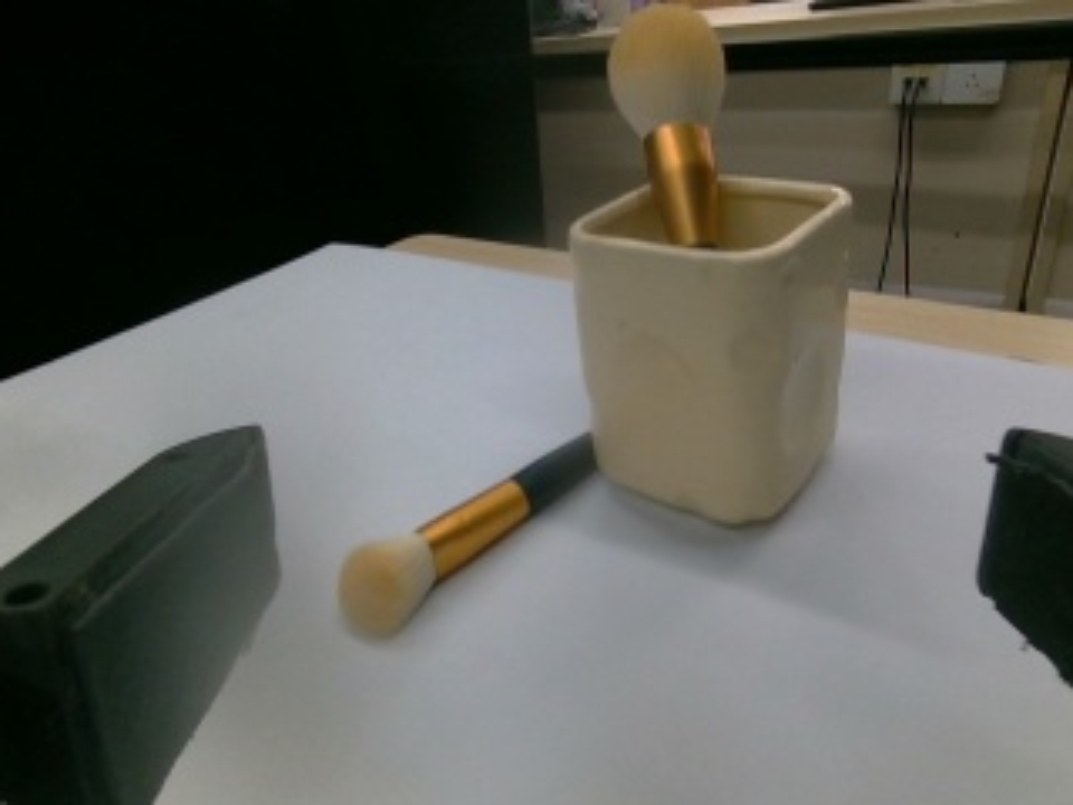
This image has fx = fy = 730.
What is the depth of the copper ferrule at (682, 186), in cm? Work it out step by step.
Actual span ≈ 2.2 cm
Edge pixels: (655, 191), (714, 181)
Span in pixels = √((714 - 655)² + (191 - 181)²) = 60 px
Depth = focal length × actual span / span in pixels = 730 × 2.2 / 60 = 26.8 cm
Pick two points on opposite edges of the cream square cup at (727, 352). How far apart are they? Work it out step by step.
Actual span ≈ 9.6 cm
Edge pixels: (581, 352), (843, 352)
Span in pixels = 843 - 581 = 262 px
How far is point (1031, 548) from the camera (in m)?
0.076
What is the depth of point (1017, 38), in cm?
85.6
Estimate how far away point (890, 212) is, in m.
1.379
